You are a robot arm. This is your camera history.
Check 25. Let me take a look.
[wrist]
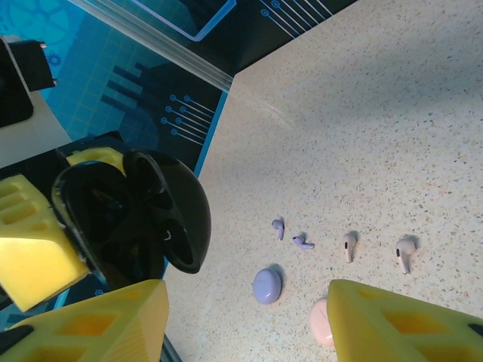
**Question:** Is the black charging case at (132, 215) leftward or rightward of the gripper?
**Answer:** Left

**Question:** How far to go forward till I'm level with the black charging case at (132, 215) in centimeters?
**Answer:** 1.5 cm

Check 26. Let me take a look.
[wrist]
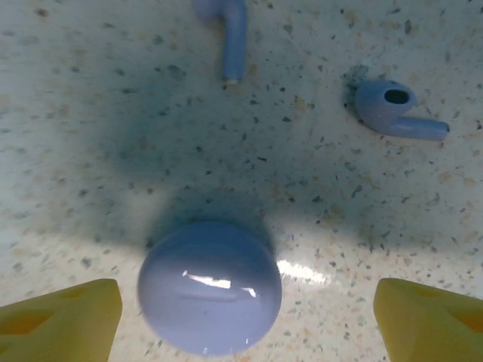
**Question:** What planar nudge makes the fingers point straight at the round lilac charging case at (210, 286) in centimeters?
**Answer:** Left: 1.2 cm, up: 0.3 cm

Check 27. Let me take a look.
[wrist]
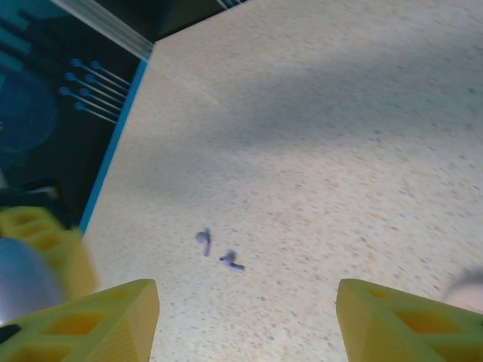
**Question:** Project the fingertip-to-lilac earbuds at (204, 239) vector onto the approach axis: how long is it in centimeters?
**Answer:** 25.0 cm

